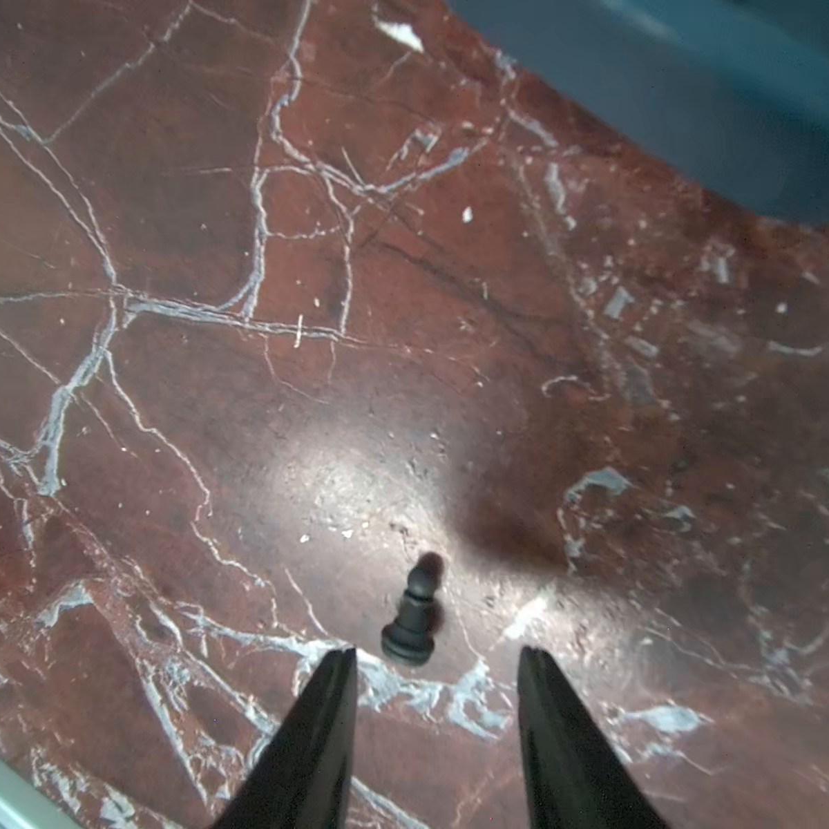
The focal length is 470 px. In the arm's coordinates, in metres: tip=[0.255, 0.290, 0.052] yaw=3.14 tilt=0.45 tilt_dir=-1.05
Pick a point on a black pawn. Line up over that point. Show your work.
Black pawn: pixel (406, 637)
Going straight down, the gripper lands at: (470, 581)
Gap right in the picture ≈ -0.016 m
Gap up in the picture ≈ -0.012 m
Picture right, in the arm's axes = (cos(yaw), sin(yaw)) = (cos(3.14), sin(3.14)) = (-1.000, 0.002)
Picture up, in the arm's axes = (-sin(yaw), cos(yaw)) = (-0.002, -1.000)
Move = gap right × picture right + gap up × picture up = -0.016 × (-1.000, 0.002) + (-0.012) × (-0.002, -1.000) = (0.016, 0.012) m
New position = tip + move = (0.255, 0.290) + (0.016, 0.012) = (0.271, 0.302) m
Length of the move = √(0.016² + 0.012²) = 0.02000 m
Lined up to begin with (within 0.02 m)? 0.02000 ≥ 0.02, so no
